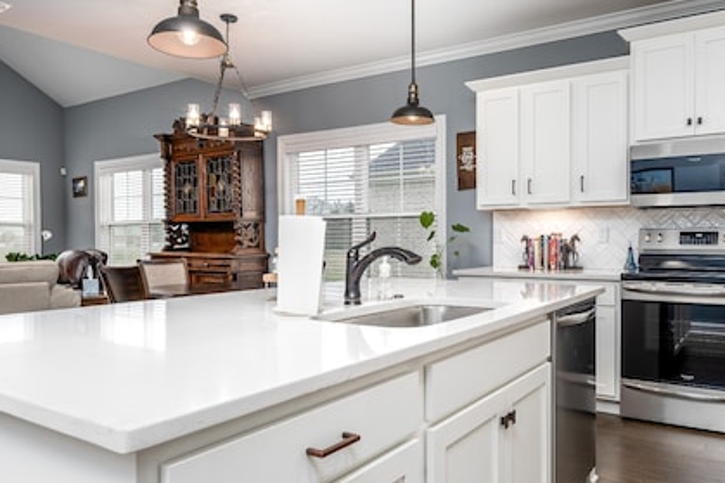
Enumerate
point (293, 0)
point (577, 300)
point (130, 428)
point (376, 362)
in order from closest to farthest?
point (130, 428)
point (376, 362)
point (577, 300)
point (293, 0)

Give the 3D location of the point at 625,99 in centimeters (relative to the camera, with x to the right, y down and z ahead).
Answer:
(176, -95, 379)

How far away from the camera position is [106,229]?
8242mm

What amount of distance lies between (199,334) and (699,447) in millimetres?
2935

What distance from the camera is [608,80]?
152 inches

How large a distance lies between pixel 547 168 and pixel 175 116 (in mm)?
4875

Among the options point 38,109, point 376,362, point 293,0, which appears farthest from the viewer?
point 38,109

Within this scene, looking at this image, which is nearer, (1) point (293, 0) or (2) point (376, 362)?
(2) point (376, 362)

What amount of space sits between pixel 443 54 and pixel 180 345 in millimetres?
4166

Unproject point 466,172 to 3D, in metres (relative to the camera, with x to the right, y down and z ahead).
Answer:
(0.87, -0.58, 4.83)

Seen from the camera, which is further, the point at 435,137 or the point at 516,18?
the point at 435,137

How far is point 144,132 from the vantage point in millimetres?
7680

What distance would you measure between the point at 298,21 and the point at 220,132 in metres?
1.04

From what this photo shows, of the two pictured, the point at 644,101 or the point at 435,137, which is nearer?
the point at 644,101

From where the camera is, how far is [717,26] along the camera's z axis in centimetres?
335

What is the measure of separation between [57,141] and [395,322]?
8284 mm

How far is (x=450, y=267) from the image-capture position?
4.97 metres

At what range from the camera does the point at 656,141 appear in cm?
357

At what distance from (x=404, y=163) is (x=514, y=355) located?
140 inches

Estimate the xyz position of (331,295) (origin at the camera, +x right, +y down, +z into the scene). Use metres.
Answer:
(-0.12, 0.22, 2.38)

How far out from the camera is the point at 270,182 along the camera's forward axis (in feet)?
20.3

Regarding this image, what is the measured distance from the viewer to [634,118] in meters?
3.66

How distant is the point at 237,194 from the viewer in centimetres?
599
